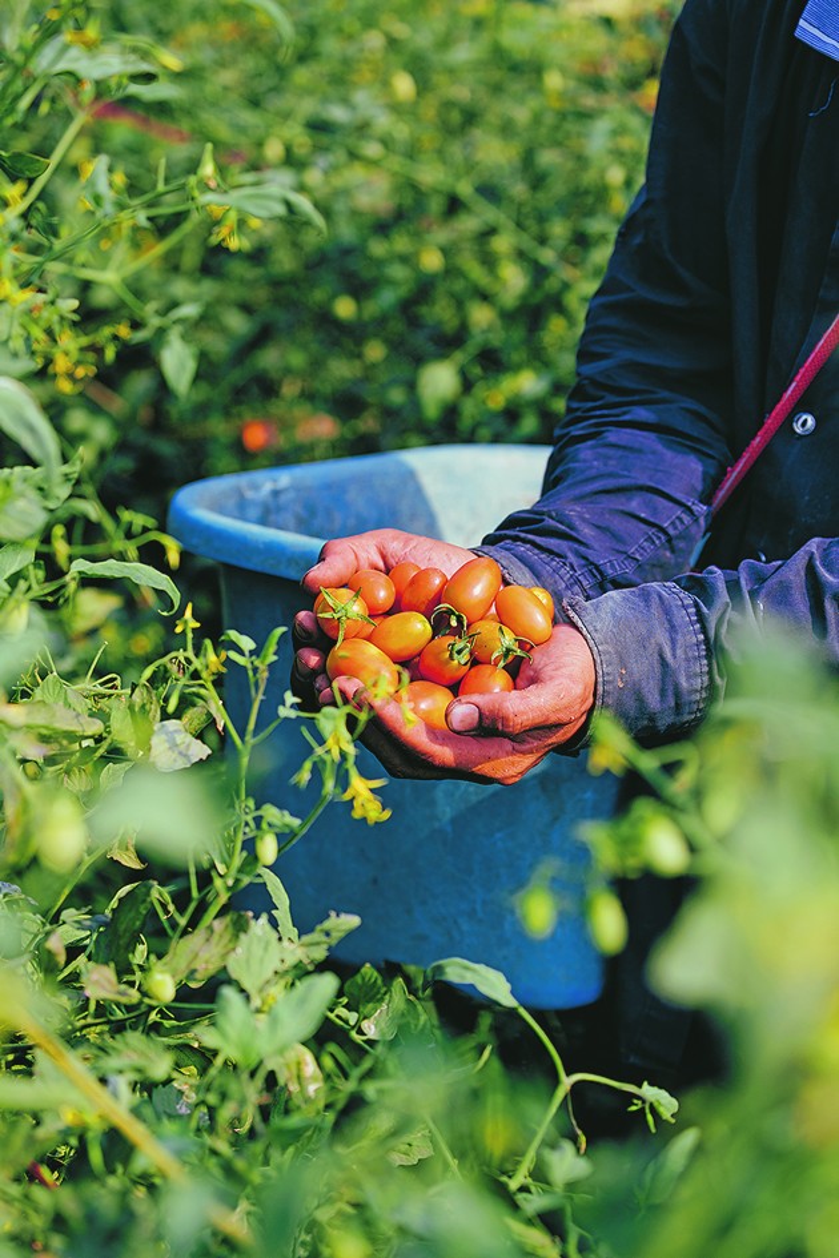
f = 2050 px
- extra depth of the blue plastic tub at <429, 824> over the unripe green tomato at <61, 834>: 659 millimetres.
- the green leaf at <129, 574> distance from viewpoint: 1162 millimetres.
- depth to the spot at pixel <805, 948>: 766 millimetres.
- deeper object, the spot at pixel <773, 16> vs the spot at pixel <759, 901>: The spot at pixel <773, 16>.
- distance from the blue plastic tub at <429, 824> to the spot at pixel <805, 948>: 807 millimetres.
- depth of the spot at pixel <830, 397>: 1418 millimetres.
